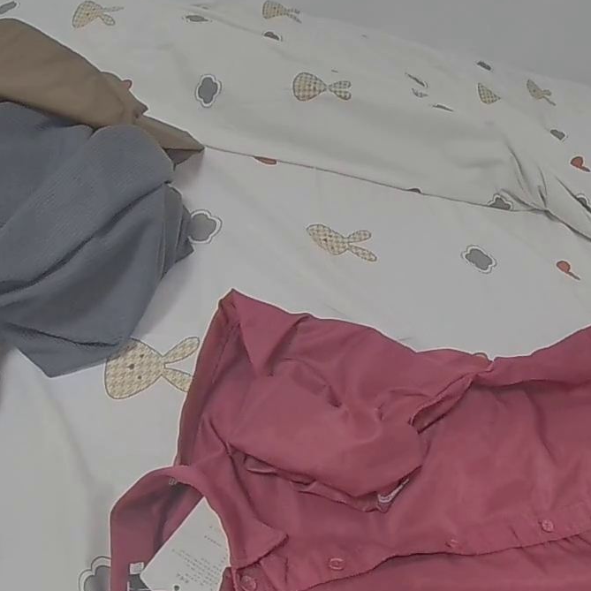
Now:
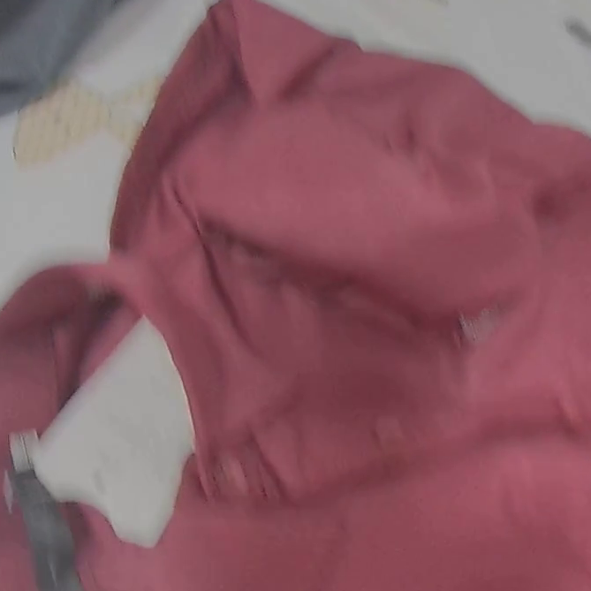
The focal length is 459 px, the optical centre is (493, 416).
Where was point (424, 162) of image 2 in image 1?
[348, 407]
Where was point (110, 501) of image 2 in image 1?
out of view
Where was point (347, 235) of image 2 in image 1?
[307, 454]
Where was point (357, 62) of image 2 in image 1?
[313, 329]
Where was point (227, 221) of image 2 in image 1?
[242, 446]
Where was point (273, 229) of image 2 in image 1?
[267, 452]
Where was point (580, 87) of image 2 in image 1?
[477, 307]
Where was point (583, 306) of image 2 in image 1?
[466, 476]
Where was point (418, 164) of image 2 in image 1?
[344, 409]
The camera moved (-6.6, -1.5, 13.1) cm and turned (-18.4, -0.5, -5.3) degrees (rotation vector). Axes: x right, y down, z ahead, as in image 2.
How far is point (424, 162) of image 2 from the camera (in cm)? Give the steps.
Same point in image 1: (348, 407)
Lens distortion: too large to triangulate
Depth ≈ 16.3 cm
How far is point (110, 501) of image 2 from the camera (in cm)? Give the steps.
Same point in image 1: out of view, so can't triangulate
Depth ≈ 12.4 cm
